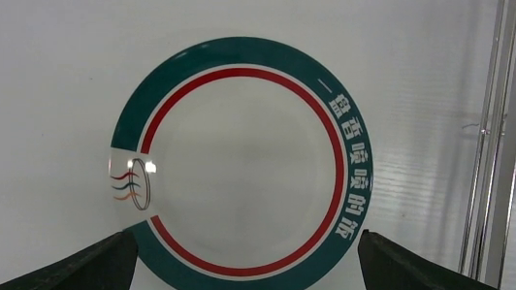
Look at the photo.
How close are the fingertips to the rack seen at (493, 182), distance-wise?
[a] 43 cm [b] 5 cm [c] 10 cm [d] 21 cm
d
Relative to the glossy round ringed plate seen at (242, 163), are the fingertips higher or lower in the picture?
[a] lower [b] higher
a
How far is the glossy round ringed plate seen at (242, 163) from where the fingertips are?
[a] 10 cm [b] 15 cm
b
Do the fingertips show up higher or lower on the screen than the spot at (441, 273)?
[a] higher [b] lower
a
